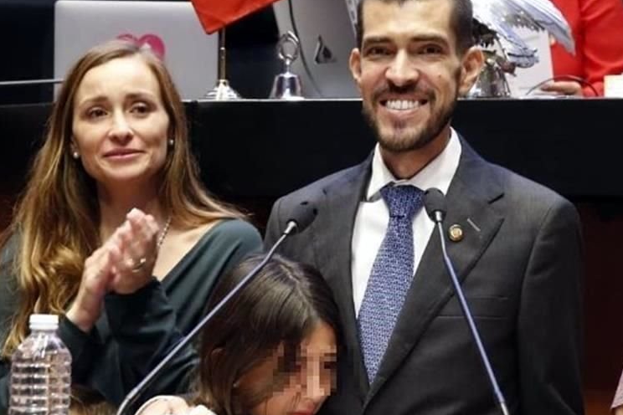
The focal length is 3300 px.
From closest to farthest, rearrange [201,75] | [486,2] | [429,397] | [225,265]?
[429,397] → [225,265] → [486,2] → [201,75]

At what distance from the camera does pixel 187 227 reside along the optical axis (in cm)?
617

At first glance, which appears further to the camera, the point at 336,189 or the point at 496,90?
the point at 496,90

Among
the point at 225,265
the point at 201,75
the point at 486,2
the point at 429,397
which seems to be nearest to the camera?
the point at 429,397

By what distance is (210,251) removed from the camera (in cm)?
600

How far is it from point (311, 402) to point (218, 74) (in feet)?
8.71

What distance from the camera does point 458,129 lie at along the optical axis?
6.42 m

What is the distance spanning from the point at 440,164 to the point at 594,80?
3.36 metres

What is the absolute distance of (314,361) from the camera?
497 centimetres

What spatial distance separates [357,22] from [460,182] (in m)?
0.39

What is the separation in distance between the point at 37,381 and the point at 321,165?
1843mm

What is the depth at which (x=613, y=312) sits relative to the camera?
21.7 ft

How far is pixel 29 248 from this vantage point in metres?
6.10

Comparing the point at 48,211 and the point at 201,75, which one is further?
the point at 201,75

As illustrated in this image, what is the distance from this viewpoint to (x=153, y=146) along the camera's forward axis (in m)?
6.13

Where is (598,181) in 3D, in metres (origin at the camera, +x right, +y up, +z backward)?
(0.55, 0.05, -6.30)

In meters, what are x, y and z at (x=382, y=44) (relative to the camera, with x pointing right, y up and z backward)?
(0.11, 0.26, -5.22)

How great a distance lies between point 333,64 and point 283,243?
8.48ft

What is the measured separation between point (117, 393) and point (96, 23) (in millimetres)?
2566

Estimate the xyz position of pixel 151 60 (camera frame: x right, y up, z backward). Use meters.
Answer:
(-0.30, 0.28, -6.24)

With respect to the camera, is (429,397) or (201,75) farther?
(201,75)

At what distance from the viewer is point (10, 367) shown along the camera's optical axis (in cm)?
577

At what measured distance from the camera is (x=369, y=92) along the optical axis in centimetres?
521
